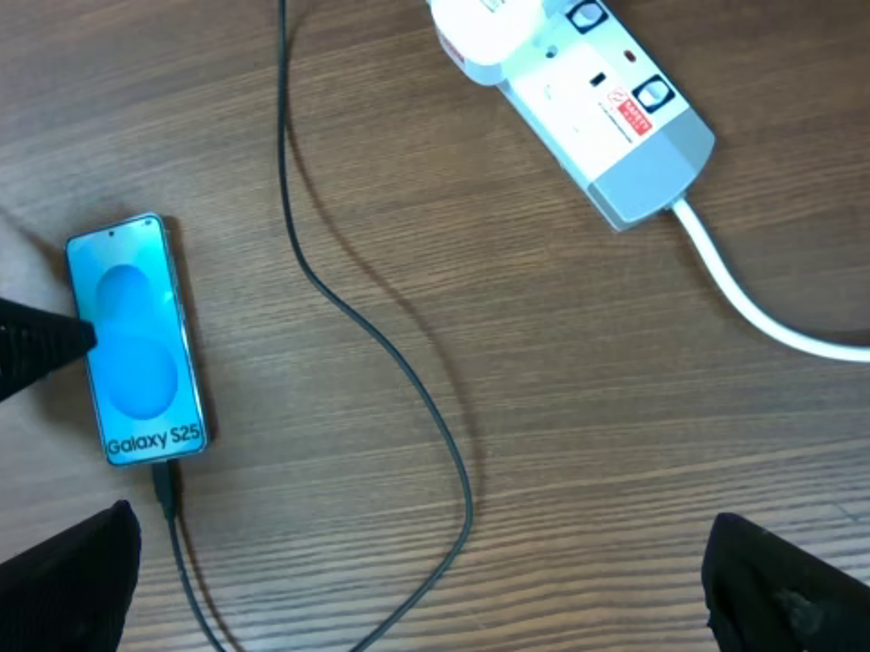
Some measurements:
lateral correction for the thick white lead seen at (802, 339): right
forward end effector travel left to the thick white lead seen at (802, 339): 19.6 cm
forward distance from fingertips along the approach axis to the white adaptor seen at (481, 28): 24.3 cm
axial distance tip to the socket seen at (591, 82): 25.5 cm
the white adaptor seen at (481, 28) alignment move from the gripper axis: right 2.7 cm, then up 8.4 cm
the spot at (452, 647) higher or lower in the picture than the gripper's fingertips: lower
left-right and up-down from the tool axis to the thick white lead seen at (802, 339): right 19.1 cm, then down 5.9 cm
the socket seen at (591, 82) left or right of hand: right
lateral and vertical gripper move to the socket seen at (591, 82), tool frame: right 8.6 cm, then up 5.9 cm
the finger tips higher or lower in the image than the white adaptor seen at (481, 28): lower
